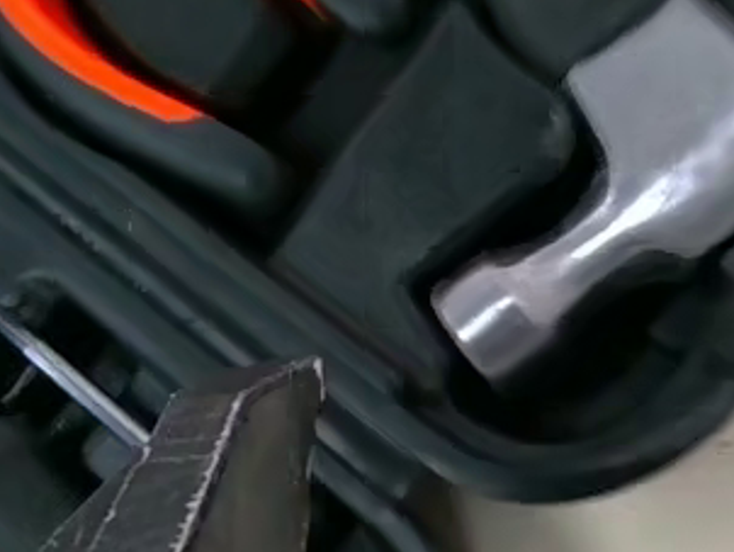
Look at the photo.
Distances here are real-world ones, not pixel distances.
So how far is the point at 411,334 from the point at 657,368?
3.9 centimeters
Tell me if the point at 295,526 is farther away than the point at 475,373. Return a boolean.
False
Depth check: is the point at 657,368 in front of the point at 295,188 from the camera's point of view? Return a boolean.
True
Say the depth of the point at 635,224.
14.2 centimeters
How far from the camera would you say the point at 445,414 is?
14.4 centimeters
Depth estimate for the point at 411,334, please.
14.8 centimeters
